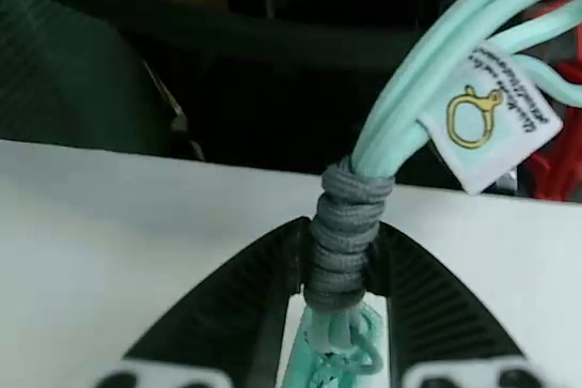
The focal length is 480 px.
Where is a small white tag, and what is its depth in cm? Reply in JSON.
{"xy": [489, 118], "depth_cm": 12.6}
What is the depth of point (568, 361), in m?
0.39
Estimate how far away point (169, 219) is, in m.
0.48
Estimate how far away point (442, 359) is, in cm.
8.3
